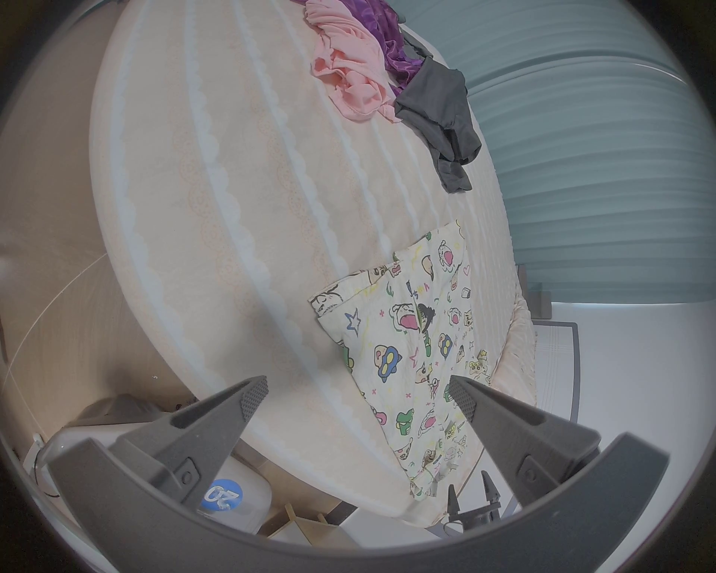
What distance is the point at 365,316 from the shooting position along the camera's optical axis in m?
0.198

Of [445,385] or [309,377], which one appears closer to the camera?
[309,377]

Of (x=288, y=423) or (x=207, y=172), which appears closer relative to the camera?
(x=207, y=172)

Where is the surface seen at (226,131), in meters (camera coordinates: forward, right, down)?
(0.119, -0.112, -0.135)

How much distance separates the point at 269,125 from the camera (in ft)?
0.471

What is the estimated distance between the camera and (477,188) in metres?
0.540

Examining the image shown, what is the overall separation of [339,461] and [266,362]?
0.549ft

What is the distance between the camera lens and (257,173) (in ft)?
0.464

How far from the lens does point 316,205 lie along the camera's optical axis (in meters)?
0.179

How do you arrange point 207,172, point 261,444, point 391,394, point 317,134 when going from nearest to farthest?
point 207,172
point 261,444
point 317,134
point 391,394

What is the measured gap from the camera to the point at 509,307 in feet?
2.702

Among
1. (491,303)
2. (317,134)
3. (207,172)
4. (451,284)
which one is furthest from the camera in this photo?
(491,303)

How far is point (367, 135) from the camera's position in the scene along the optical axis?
0.738 feet

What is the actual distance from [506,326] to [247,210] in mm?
1052

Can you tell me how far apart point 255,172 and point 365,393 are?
0.251 metres

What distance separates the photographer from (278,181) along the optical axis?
154mm

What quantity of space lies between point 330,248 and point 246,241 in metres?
0.079

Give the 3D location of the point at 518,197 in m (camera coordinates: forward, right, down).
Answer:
(1.058, 1.170, -0.639)

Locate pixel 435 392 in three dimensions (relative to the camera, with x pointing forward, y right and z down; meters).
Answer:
(0.322, 0.150, 0.199)

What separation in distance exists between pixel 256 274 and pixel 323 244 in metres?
0.070

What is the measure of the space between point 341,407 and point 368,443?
89 millimetres

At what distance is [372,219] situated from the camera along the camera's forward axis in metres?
0.226

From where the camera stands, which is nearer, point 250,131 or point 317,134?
point 250,131
